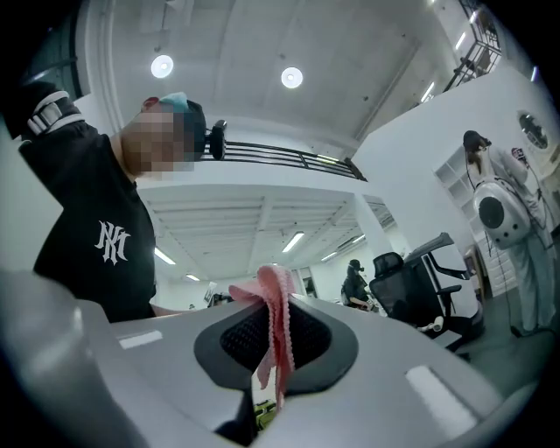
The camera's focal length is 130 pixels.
further back: the spot at pixel 343,143 or the spot at pixel 376,197: the spot at pixel 343,143
estimated depth of the spot at pixel 363,157: 9.1 feet
distance from camera to the spot at pixel 397,258: 3.5 feet
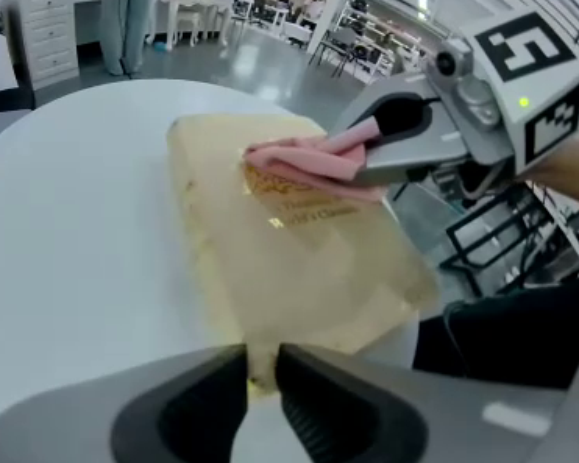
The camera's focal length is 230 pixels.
further back: the spot at pixel 131,105 or the spot at pixel 364,281: the spot at pixel 131,105
estimated depth of the spot at pixel 419,127: 0.5 feet
distance from camera to the spot at pixel 277,72: 9.3 feet
